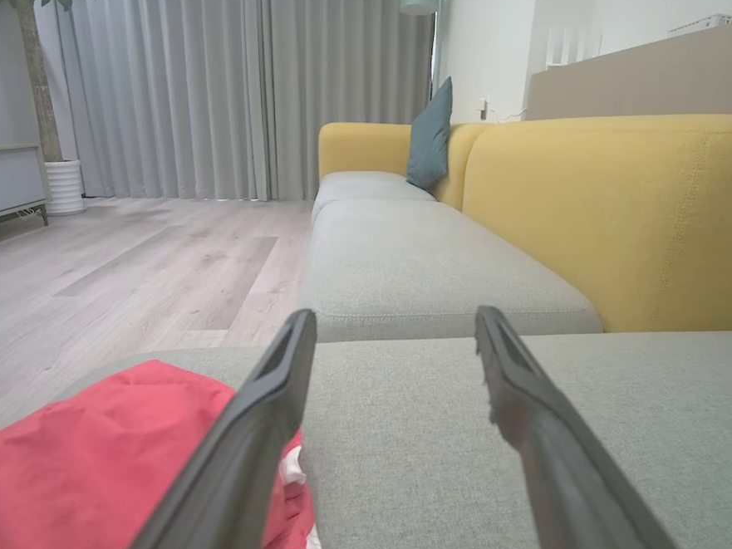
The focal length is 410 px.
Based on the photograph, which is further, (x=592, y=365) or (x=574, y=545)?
(x=592, y=365)

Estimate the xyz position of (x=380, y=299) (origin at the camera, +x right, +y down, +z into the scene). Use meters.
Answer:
(0.025, 0.043, 0.698)

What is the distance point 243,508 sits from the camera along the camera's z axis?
0.200 feet

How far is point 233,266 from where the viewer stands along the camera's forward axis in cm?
195.2

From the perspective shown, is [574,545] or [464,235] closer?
[574,545]

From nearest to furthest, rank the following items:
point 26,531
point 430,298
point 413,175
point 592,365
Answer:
point 26,531, point 592,365, point 430,298, point 413,175

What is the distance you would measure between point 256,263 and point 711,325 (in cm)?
174.8

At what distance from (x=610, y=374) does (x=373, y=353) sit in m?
0.26

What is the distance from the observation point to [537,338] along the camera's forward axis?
0.53 meters

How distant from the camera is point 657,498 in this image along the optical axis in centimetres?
26.3

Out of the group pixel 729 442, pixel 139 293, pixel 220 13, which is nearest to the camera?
pixel 729 442

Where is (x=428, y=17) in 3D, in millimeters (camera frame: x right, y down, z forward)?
(524, -2164, 3393)

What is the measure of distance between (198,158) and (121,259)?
1858mm

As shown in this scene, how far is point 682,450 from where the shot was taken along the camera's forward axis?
0.995 feet

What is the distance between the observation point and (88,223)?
2715 mm

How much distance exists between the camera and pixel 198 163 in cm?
361.6

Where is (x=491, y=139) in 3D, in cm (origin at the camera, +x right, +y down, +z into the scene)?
(45.4, -49.0, 144.9)

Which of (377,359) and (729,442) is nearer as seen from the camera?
(729,442)

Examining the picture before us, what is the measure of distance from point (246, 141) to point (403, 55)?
153.4cm

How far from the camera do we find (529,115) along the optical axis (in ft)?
5.84

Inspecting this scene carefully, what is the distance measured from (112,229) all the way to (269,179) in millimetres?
1453

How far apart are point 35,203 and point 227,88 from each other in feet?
5.50

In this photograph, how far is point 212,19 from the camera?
3.30 meters
